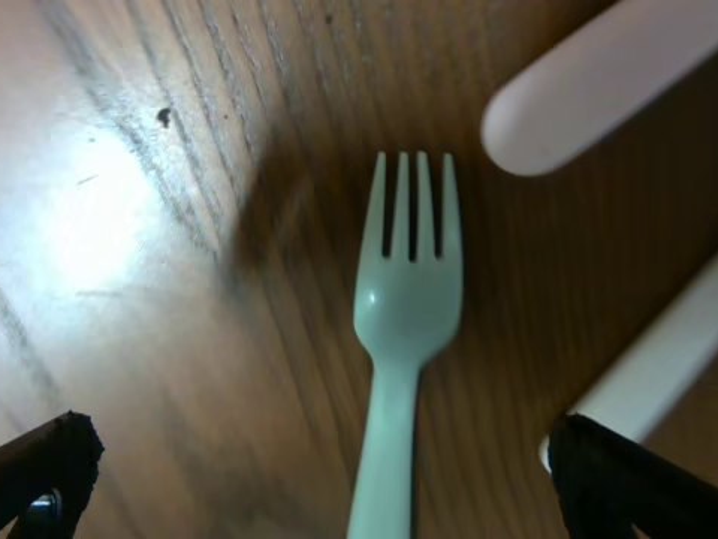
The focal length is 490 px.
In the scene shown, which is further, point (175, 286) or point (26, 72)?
point (175, 286)

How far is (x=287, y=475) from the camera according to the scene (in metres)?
0.156

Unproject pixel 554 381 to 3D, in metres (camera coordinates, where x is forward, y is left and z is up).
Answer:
(0.144, -0.056, -0.032)

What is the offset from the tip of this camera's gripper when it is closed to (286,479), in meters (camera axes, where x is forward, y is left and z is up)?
(0.062, 0.015, -0.035)

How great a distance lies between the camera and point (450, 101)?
109mm

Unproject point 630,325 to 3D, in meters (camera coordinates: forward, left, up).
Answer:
(0.137, -0.073, -0.015)

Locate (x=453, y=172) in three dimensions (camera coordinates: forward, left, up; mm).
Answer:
(116, -22, 23)

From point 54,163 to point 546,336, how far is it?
0.134 m

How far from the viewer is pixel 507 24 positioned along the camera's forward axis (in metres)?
0.103

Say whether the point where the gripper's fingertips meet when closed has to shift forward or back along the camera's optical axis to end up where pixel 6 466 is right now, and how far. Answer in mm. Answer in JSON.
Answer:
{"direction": "back", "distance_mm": 27}

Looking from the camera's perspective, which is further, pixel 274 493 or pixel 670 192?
pixel 274 493

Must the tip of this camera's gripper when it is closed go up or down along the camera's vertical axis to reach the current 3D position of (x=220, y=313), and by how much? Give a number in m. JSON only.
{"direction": "up", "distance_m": 0.022}

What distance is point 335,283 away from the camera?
5.00 inches

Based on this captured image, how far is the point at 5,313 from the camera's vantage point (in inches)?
4.95

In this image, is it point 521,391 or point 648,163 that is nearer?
point 648,163

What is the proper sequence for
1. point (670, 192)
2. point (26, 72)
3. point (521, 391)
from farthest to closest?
point (521, 391) → point (670, 192) → point (26, 72)

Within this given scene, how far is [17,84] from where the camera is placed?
102 mm

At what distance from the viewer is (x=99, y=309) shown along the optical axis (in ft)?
0.416

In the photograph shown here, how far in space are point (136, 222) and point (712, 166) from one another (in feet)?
0.452

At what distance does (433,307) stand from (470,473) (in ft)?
0.236

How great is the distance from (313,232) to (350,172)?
17 mm

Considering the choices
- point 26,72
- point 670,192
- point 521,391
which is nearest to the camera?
point 26,72

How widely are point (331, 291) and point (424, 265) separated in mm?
27

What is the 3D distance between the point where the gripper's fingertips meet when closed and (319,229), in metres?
0.051

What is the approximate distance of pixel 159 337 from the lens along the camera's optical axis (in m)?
0.132

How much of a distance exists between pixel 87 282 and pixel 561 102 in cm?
12.3

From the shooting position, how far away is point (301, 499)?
0.528ft
